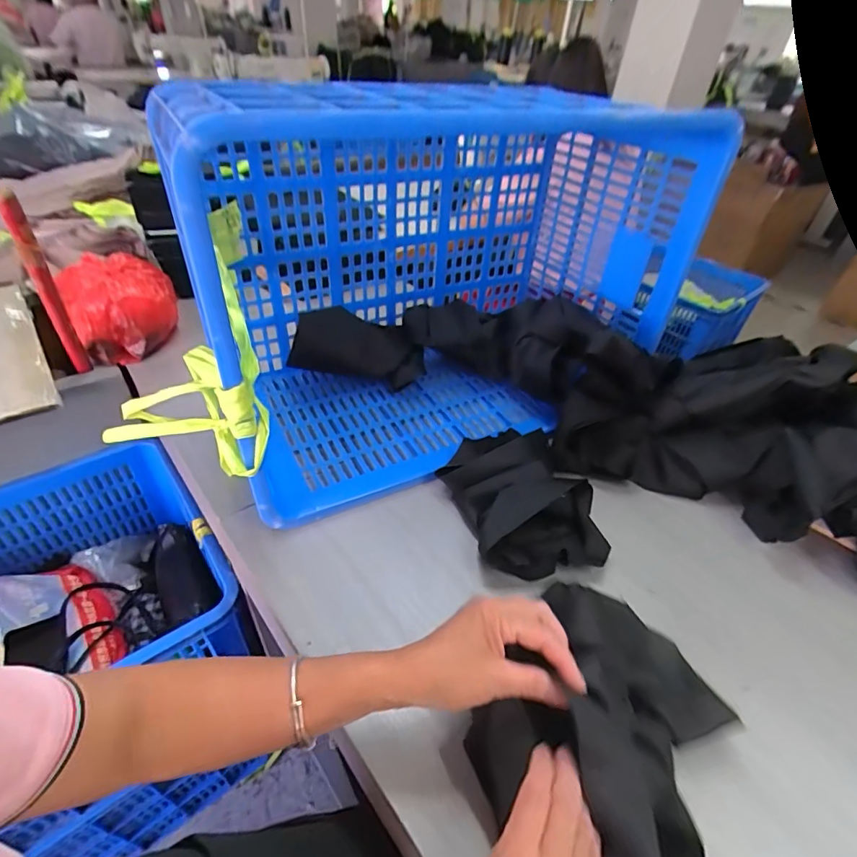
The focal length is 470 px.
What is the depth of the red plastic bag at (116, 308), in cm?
81.6
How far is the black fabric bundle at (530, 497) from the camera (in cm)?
57.6
